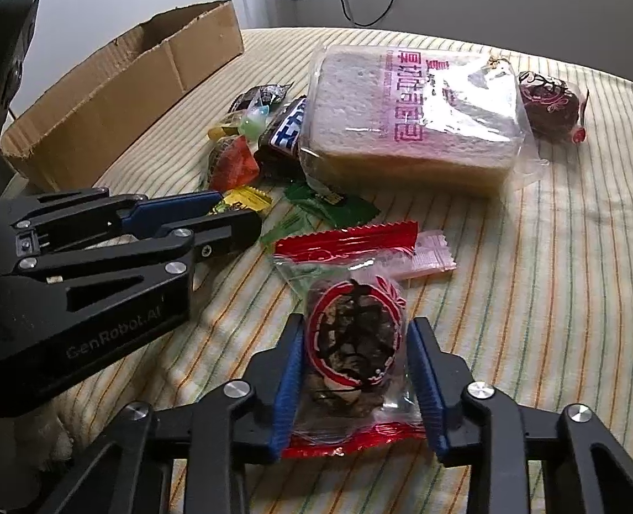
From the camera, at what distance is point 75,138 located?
191 millimetres

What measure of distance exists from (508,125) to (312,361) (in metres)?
0.134

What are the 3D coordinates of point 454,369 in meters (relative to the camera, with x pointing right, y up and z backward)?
(0.037, -0.032, -0.085)

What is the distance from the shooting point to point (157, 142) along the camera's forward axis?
0.241 meters

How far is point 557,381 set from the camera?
9.9 cm

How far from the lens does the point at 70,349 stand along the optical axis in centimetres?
7.1

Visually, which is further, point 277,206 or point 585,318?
point 277,206

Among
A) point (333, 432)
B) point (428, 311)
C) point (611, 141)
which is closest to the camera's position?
point (333, 432)

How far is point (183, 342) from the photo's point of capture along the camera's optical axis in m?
0.140

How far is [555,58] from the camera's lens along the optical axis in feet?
1.413

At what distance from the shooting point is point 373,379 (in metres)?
0.097

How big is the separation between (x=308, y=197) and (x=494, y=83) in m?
0.115

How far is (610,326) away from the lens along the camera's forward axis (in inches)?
4.03

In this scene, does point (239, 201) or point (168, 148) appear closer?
point (239, 201)

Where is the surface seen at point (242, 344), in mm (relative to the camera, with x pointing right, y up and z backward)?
(-31, -36, -135)

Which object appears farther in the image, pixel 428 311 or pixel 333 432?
pixel 428 311

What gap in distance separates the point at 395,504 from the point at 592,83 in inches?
13.35

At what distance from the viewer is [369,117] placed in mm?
146

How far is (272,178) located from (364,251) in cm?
8.9

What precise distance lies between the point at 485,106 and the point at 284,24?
686mm

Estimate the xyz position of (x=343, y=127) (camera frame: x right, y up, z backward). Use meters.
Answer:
(0.011, 0.059, -0.147)

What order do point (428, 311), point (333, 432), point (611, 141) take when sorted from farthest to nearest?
1. point (611, 141)
2. point (428, 311)
3. point (333, 432)

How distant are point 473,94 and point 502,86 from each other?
1.9 centimetres
